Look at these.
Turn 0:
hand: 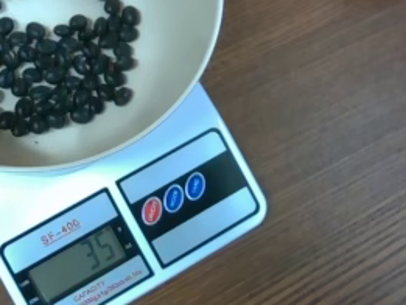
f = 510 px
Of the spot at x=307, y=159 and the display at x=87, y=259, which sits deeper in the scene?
The spot at x=307, y=159
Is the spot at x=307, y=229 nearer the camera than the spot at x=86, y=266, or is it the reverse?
The spot at x=86, y=266
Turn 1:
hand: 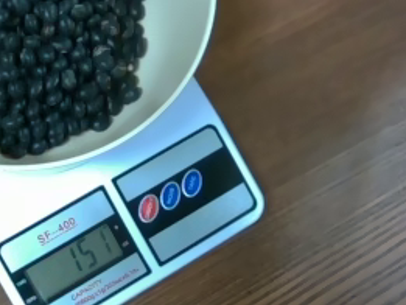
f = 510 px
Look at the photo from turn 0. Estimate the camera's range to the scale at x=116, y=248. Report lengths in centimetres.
27.4 cm
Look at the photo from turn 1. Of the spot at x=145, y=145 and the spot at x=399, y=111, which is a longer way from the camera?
The spot at x=399, y=111
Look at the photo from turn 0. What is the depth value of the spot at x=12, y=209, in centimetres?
25.8 cm
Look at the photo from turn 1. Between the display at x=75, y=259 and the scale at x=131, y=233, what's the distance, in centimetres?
3.4 cm
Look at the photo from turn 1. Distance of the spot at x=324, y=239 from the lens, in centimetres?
32.6 cm
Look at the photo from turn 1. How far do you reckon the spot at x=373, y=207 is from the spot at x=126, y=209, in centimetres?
15.9 cm
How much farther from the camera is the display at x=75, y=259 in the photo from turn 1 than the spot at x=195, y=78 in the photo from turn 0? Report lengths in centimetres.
4.7 cm
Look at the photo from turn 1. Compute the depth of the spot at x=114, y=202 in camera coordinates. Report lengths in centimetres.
27.4 cm
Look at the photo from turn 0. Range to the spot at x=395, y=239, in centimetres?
34.2 cm
